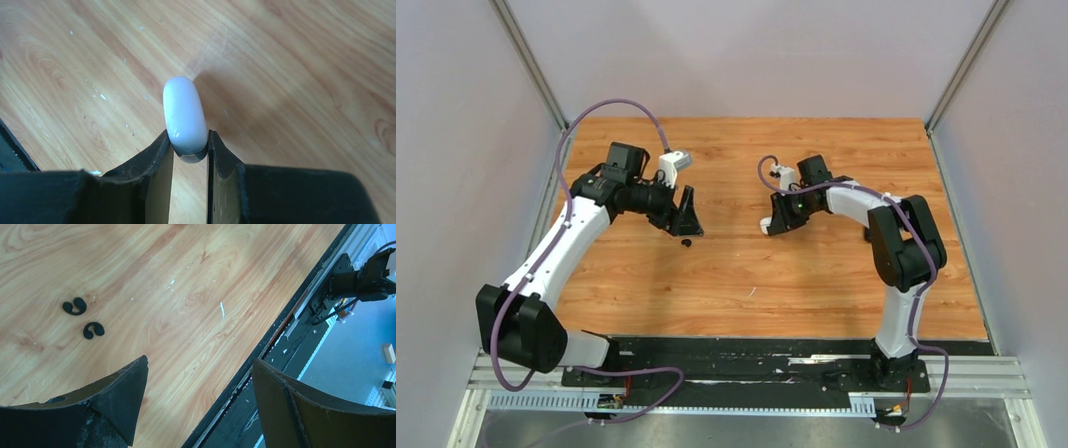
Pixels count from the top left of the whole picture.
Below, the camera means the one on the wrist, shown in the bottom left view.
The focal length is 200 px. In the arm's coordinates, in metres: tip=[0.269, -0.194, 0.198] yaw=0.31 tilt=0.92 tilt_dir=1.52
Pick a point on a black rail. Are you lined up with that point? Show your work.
Black rail: at (289, 326)
Where the gripper would land if lowered straight down: (149, 343)
Offset right in the image ≈ 0.321 m
Offset up in the image ≈ 0.033 m
Image right, in the arm's axes = (cos(yaw), sin(yaw)) = (cos(0.31), sin(0.31)) = (0.952, 0.305)
Image up, in the arm's axes = (-sin(yaw), cos(yaw)) = (-0.305, 0.952)
Move = offset right · image right + offset up · image up = 0.321 · (0.952, 0.305) + 0.033 · (-0.305, 0.952) = (0.296, 0.129) m
Goal = tip + move = (0.269, -0.194) + (0.296, 0.129) = (0.565, -0.065) m
Length of the move = √(0.296² + 0.129²) = 0.323 m
Lined up (within 0.02 m)? 0.323 ≥ 0.02, so no
